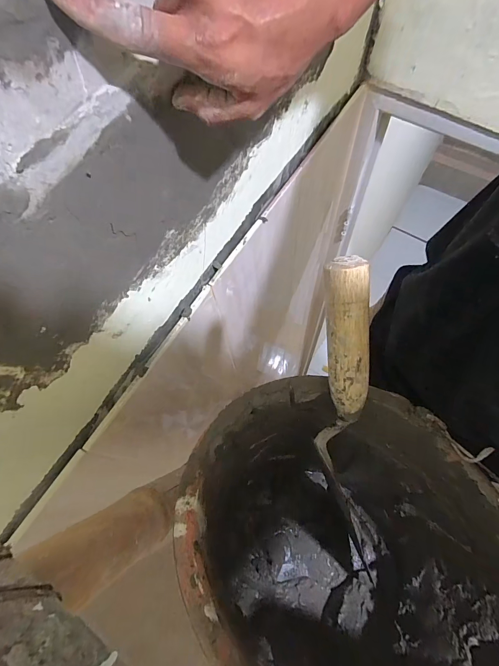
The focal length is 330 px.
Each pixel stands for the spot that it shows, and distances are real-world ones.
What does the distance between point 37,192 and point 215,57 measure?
14.0 centimetres

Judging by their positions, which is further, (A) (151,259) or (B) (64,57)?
(A) (151,259)

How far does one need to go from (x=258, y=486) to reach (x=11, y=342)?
31.2 centimetres

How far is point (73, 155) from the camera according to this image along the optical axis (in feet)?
0.79

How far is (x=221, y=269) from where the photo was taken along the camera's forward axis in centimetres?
47.6

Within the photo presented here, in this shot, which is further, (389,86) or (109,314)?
(389,86)

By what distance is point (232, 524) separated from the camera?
1.305 feet

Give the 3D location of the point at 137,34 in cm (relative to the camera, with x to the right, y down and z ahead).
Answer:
(-6.2, -16.8, 21.2)

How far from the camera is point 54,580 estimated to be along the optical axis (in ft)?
0.65

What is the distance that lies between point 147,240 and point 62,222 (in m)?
0.09

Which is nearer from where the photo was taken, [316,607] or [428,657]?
[428,657]

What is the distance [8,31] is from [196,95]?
113 mm

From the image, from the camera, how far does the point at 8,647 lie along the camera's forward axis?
0.12 m

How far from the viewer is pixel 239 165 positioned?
0.42 metres

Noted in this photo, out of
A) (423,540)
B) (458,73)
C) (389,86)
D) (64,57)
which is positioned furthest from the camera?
(389,86)

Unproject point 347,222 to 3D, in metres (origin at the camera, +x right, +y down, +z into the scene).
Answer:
(0.264, -0.282, 0.905)

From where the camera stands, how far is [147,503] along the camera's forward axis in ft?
1.01

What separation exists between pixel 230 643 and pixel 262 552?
0.21 m

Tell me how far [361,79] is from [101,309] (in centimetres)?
61.7

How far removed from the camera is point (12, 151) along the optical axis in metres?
0.21

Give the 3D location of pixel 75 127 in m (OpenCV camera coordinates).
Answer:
(-0.110, -0.129, 0.235)

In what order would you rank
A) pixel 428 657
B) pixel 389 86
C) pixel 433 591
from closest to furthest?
pixel 428 657 < pixel 433 591 < pixel 389 86

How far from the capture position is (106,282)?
0.32 metres
